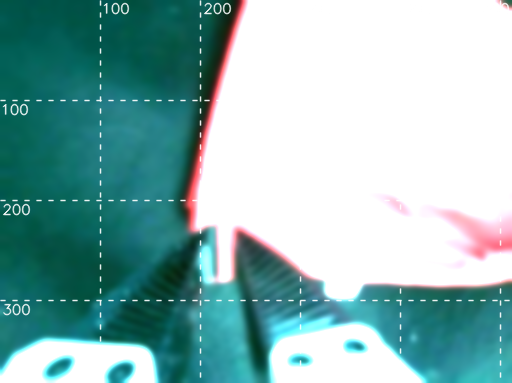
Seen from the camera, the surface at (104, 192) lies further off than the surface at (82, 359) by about 9 cm.
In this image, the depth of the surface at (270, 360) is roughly 7 cm.
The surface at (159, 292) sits 9 cm from the camera.
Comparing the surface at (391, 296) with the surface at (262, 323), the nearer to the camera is the surface at (262, 323).
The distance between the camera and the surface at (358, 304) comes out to 17 cm.
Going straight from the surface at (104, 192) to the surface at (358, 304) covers 13 cm.
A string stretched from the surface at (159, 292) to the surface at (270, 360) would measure 3 cm.
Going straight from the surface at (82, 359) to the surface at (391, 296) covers 14 cm.
